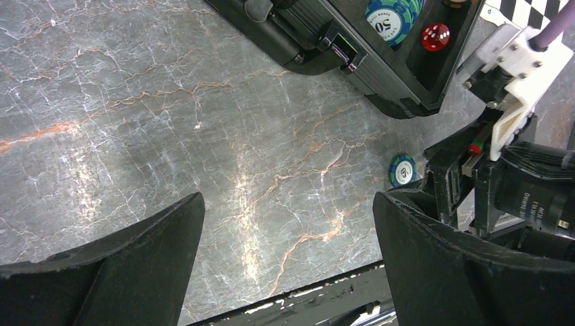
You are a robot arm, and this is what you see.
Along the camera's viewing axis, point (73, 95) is nineteen centimetres out.
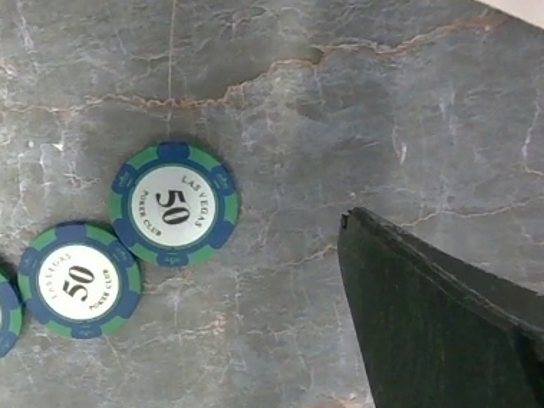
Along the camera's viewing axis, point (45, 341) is twenty centimetres out.
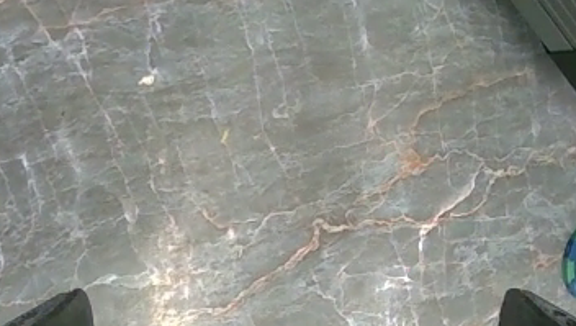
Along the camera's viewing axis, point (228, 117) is twenty-four centimetres out.
